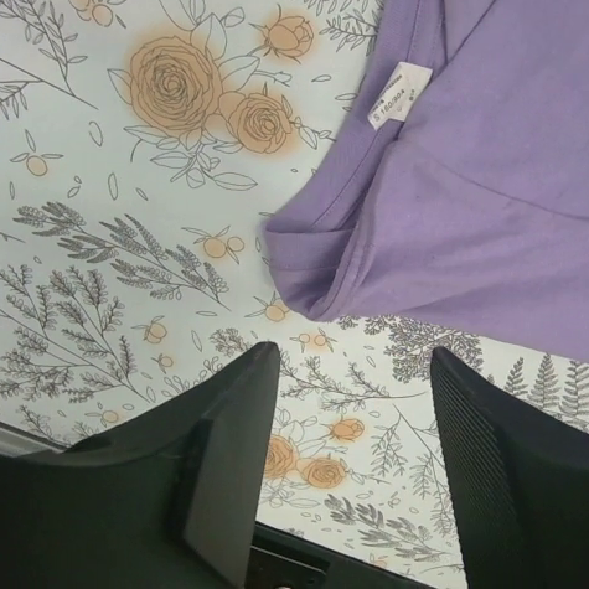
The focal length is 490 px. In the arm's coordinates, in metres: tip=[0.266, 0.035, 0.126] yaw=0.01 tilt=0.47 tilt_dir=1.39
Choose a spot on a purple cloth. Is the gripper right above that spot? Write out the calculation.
Purple cloth: pixel (561, 201)
Where the gripper would land: (334, 247)
Error right in the image ≈ 0.118 m
Error up in the image ≈ 0.021 m
Image right, in the arm's axes = (cos(yaw), sin(yaw)) = (cos(0.01), sin(0.01)) = (1.000, 0.010)
Image up, in the arm's axes = (-sin(yaw), cos(yaw)) = (-0.010, 1.000)
Move = error right · image right + error up · image up = 0.118 · (1.000, 0.010) + 0.021 · (-0.010, 1.000) = (0.118, 0.022) m
New position = tip + move = (0.266, 0.035) + (0.118, 0.022) = (0.384, 0.057) m
Distance to move = √(0.118² + 0.022²) = 0.120 m
Lined up (within 0.02 m)? 0.120 ≥ 0.02, so no
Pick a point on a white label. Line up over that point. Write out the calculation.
White label: pixel (409, 79)
Where the gripper would land: (334, 247)
Error right in the image ≈ 0.037 m
Error up in the image ≈ 0.078 m
Image right, in the arm's axes = (cos(yaw), sin(yaw)) = (cos(0.01), sin(0.01)) = (1.000, 0.010)
Image up, in the arm's axes = (-sin(yaw), cos(yaw)) = (-0.010, 1.000)
Move = error right · image right + error up · image up = 0.037 · (1.000, 0.010) + 0.078 · (-0.010, 1.000) = (0.036, 0.078) m
New position = tip + move = (0.266, 0.035) + (0.036, 0.078) = (0.302, 0.113) m
Distance to move = √(0.036² + 0.078²) = 0.086 m
Lined up before the move (within 0.02 m)? 0.086 ≥ 0.02, so no
